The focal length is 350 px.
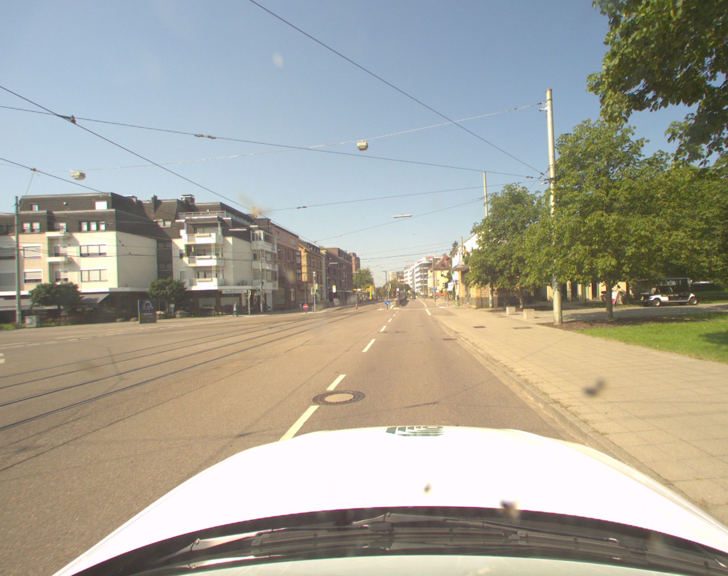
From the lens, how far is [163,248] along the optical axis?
49.2 metres

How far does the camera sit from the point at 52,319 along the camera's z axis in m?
43.9

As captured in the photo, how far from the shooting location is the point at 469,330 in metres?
14.2

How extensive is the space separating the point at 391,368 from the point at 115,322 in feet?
137

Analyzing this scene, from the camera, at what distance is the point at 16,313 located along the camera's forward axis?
36.6 meters

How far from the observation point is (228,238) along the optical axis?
1879 inches

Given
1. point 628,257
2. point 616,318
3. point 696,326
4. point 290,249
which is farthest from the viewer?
point 290,249

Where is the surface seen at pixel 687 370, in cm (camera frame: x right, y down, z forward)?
(523, 132, 497)

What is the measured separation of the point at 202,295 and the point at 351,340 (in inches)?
1625

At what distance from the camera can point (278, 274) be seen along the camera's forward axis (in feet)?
208

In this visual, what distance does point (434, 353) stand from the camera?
929cm

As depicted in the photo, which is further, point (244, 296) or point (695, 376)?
point (244, 296)

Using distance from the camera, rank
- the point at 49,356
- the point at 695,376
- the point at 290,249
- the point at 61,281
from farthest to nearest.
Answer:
the point at 290,249 > the point at 61,281 > the point at 49,356 > the point at 695,376

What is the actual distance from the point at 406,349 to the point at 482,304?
75.8 feet

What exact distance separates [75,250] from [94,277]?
3770 mm

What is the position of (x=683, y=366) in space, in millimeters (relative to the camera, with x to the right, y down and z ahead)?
(5459, 1321, 5253)

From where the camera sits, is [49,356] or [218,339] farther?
[218,339]

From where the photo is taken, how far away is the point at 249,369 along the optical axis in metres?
8.54

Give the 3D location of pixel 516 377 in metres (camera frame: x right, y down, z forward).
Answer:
(2.67, 1.53, 5.74)

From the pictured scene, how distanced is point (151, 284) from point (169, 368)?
38128mm

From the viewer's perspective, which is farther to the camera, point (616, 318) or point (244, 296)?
point (244, 296)

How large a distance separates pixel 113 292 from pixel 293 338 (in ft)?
120

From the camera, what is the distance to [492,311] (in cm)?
2705
